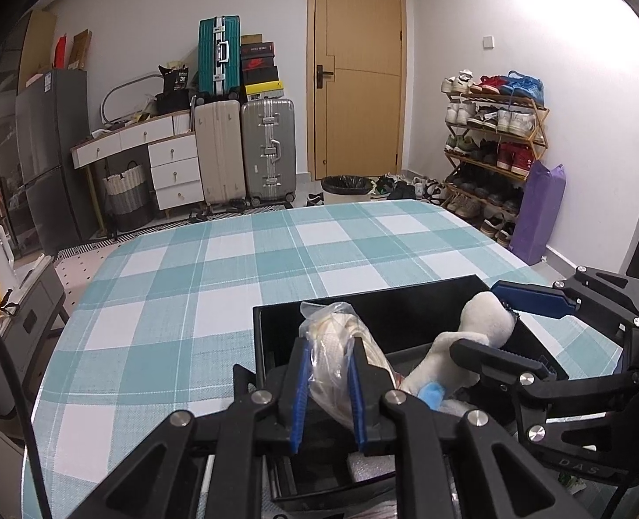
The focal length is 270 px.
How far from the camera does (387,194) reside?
1918mm

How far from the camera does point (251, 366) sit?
21.1 cm

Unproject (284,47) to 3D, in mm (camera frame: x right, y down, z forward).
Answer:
(-300, -1730, 1683)

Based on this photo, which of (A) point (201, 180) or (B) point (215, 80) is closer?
(B) point (215, 80)

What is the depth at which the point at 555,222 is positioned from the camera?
3.481ft

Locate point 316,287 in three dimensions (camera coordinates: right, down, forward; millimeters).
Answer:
(-4, 32, 308)

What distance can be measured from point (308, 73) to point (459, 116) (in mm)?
1283

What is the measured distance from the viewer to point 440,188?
1818mm

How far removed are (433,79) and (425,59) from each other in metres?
0.232

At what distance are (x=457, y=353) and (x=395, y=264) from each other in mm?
231

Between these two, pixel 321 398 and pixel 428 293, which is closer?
pixel 321 398

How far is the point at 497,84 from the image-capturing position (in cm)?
101.3

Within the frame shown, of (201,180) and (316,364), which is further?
(201,180)

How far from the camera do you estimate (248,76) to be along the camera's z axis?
4.844 ft

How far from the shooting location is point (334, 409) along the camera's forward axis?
0.350 ft

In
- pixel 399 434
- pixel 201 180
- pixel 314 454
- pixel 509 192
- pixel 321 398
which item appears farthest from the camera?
pixel 201 180

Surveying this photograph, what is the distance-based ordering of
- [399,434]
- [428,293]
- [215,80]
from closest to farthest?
[399,434] → [428,293] → [215,80]

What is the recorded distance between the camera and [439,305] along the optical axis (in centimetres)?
19.9

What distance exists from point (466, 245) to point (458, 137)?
4.904 ft

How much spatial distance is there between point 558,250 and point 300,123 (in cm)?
211.3

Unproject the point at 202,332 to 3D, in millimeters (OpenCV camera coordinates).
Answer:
(-118, 71, 244)

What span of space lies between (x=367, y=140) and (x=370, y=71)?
68.1cm

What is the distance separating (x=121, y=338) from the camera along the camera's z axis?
227 millimetres
